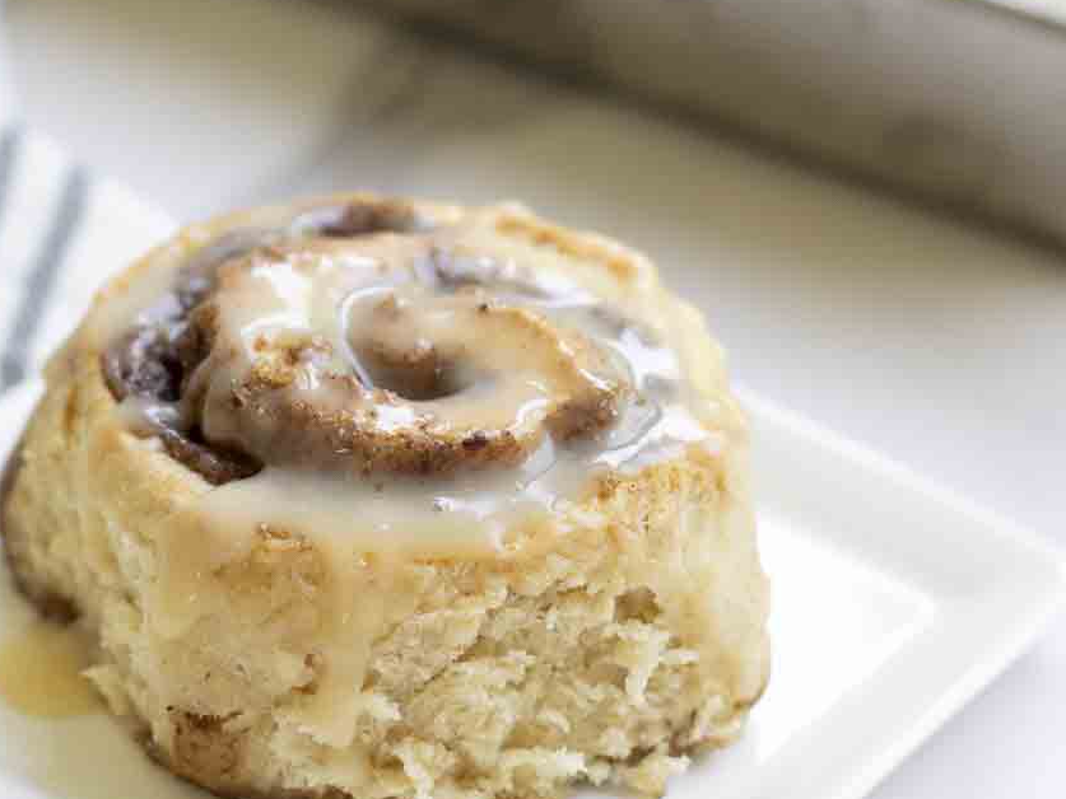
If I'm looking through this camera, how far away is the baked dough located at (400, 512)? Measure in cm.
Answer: about 39.8 cm
